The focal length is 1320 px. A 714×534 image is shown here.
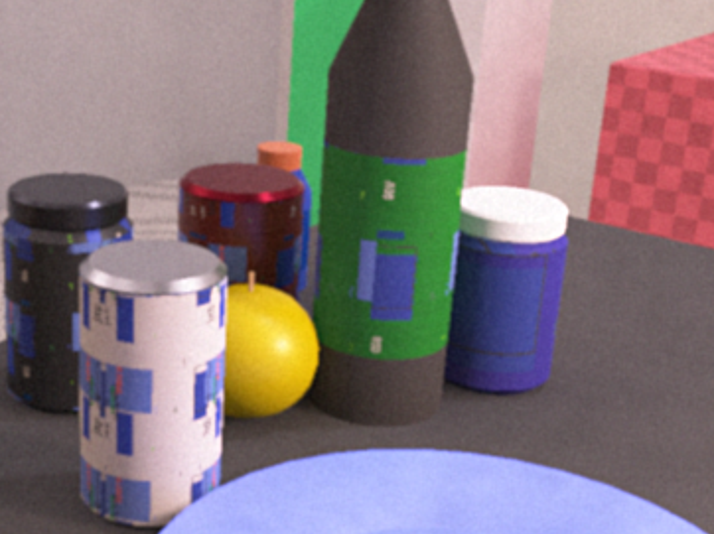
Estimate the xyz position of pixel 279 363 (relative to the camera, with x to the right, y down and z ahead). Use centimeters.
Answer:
(-4.0, 5.0, 68.4)

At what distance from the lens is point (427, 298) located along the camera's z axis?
2.310ft

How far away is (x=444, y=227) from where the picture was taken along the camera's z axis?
2.287 feet

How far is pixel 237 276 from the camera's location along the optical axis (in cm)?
75.2

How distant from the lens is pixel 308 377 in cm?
70.5

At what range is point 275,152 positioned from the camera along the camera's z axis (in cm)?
88.2

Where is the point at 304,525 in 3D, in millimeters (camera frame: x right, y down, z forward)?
(-24, 118, 598)

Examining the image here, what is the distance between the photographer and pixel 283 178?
775 millimetres

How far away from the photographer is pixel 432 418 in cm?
73.6

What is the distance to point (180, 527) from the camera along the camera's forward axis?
0.57 meters

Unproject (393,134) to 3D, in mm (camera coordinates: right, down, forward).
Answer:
(18, -66, 668)

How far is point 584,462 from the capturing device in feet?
2.30
